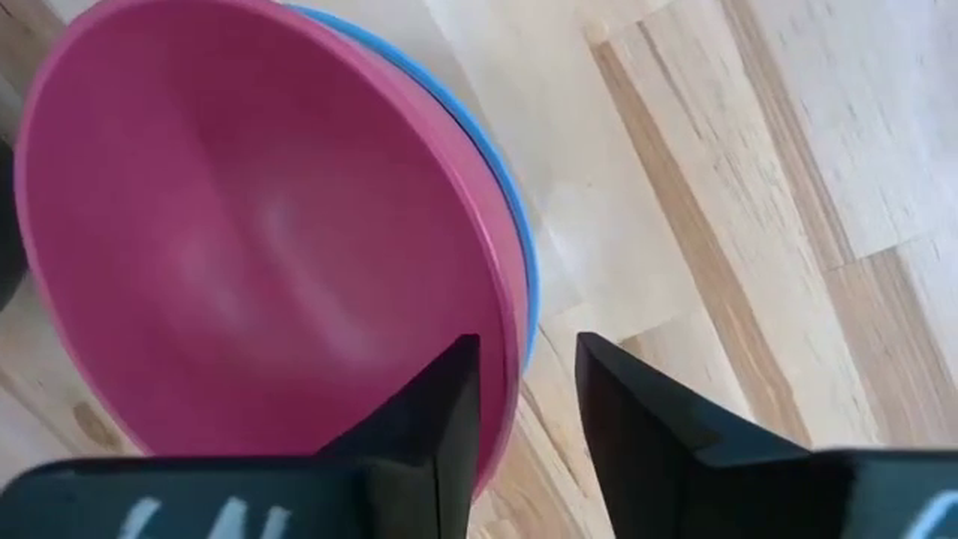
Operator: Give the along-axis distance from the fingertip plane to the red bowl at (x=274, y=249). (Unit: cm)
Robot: That'd be 6.4 centimetres.
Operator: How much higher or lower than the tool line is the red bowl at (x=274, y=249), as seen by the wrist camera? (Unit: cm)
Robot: It's 0.3 centimetres up.
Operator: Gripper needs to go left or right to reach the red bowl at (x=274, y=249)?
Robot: left
